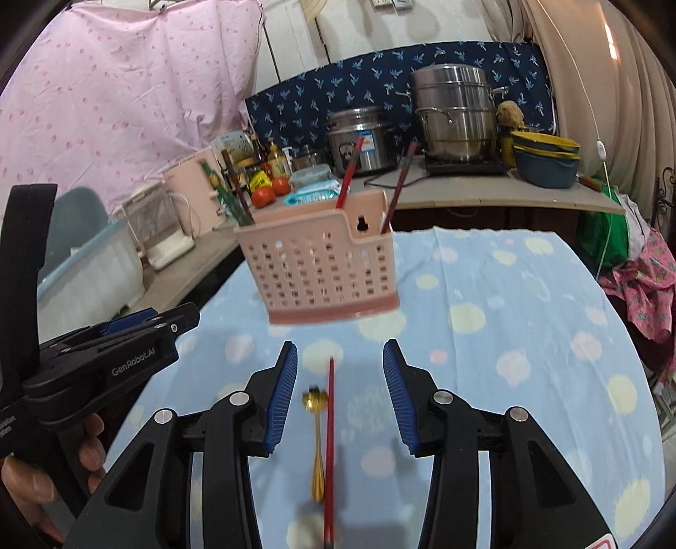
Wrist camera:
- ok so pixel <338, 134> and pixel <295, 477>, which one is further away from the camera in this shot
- Pixel <338, 134>.
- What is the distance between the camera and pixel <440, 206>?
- 0.592 metres.
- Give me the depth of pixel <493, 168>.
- 0.651 metres.
